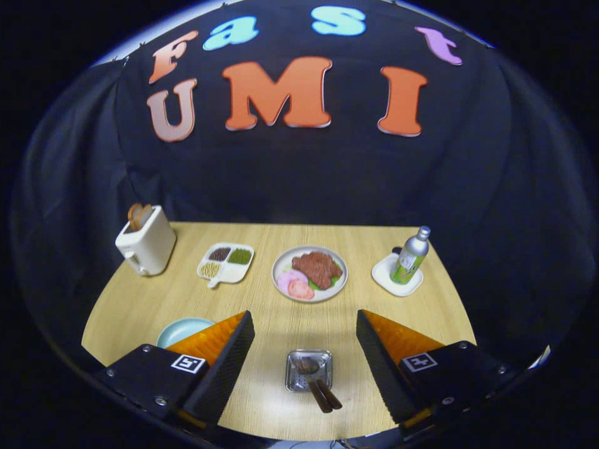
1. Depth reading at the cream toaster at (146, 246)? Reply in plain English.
About 45.6 centimeters from the camera.
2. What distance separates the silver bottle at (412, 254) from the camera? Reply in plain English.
It's 39.6 centimeters away.
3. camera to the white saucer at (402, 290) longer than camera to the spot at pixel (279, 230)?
no
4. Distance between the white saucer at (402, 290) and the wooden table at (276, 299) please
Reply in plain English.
32.3 centimeters
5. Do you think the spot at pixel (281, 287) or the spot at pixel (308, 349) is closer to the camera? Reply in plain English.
The closer one is the spot at pixel (308, 349).
